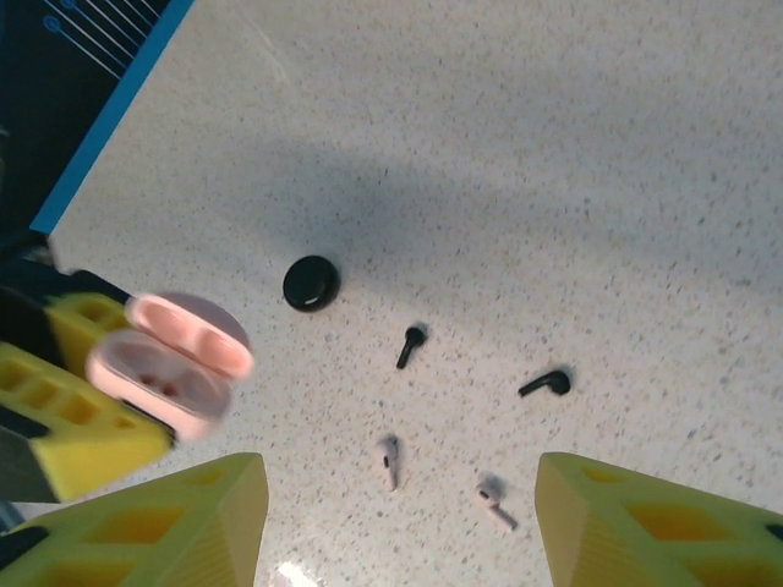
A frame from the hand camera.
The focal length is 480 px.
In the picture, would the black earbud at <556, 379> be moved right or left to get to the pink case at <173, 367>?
Left
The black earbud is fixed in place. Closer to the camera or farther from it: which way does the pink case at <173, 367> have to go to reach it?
Farther
